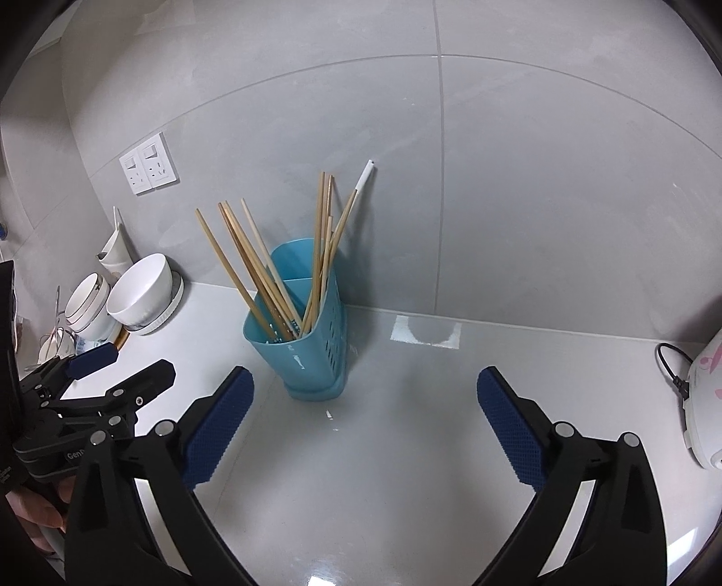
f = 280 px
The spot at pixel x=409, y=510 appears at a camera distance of 0.217m.
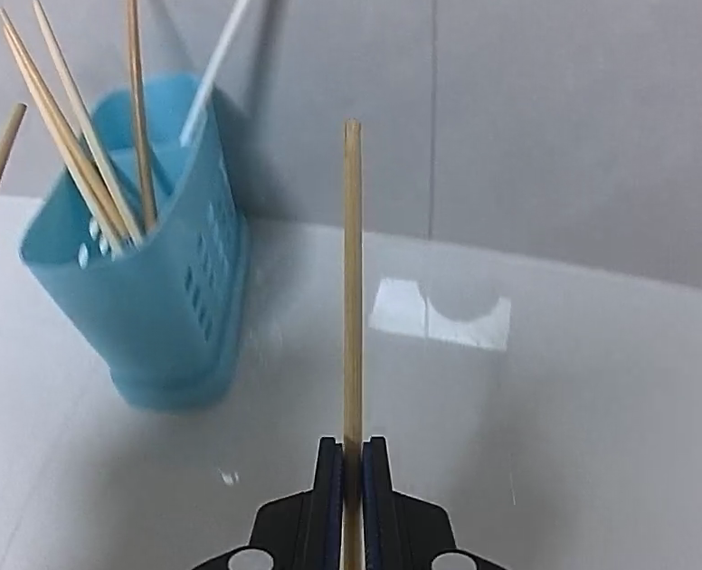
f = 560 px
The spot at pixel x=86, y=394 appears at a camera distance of 0.322m.
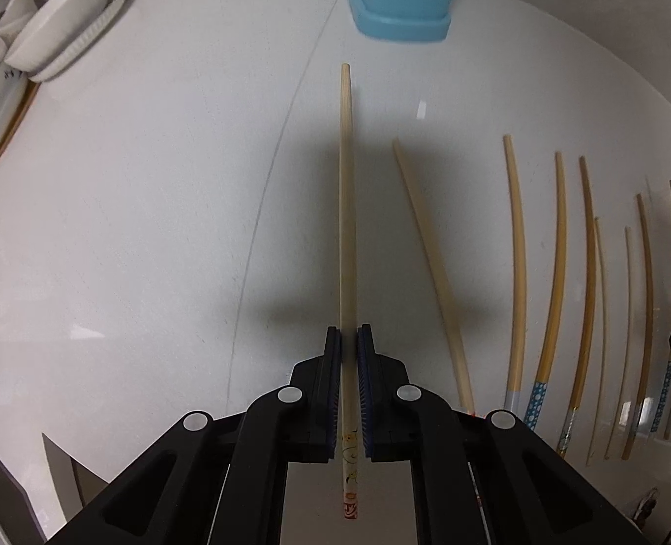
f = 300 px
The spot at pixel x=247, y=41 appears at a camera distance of 0.165m.
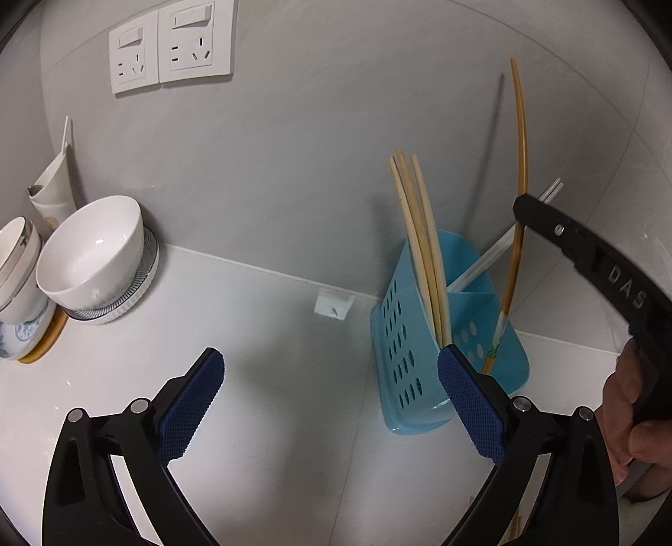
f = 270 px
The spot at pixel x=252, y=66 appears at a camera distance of 0.165m.
